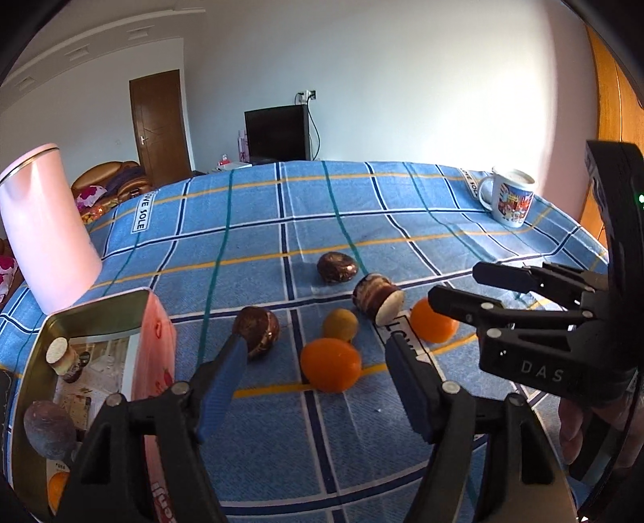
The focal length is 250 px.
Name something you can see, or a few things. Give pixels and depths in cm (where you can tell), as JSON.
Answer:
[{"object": "small yellow fruit", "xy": [340, 324], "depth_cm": 16.8}, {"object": "metal tin", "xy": [36, 386]}, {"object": "orange", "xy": [330, 364], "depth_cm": 13.6}, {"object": "brown round fruit", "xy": [258, 331], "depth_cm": 15.9}, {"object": "pink kettle", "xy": [44, 229]}, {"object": "cut purple fruit", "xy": [377, 299], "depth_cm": 17.8}]

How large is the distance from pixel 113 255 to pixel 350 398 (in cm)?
38.6

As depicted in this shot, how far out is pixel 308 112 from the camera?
132.2 centimetres

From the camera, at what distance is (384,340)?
0.584 feet

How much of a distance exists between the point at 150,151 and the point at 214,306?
4290 millimetres

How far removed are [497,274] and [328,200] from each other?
0.26 metres

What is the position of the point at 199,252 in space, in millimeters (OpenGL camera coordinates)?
(-145, 29, -284)

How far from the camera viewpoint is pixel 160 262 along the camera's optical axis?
0.888ft

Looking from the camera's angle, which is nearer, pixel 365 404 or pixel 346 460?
pixel 346 460

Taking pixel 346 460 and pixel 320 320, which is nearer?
pixel 346 460

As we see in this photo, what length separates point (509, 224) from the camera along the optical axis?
0.35 metres

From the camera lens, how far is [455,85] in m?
0.76

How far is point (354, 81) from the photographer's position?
1.12 m

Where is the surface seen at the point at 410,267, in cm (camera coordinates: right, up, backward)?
(10.3, 0.8, -25.2)

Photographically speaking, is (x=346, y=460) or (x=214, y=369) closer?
(x=214, y=369)

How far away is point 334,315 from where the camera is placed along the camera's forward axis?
0.17 meters

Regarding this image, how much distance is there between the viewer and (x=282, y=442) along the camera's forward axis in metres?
0.12

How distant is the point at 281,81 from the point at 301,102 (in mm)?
381
